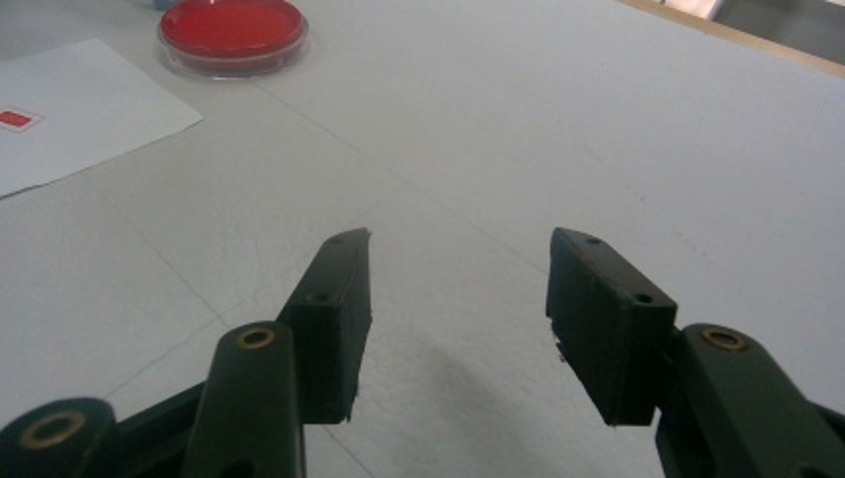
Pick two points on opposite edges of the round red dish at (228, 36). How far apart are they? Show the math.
Physical size ≈ 7.3 cm
Edges: (160, 37), (303, 37)
Size in the image = 303 − 160 = 143 px
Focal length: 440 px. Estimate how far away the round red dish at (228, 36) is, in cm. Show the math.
Depth = focal length × physical size / size in the image = 440 × 7.3 / 143 = 22.5 cm
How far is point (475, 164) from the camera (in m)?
0.201
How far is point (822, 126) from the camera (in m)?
0.256
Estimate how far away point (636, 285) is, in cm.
7.4
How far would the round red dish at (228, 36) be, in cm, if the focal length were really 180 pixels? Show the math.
Depth = focal length × physical size / size in the image = 180 × 7.3 / 143 = 9.2 cm
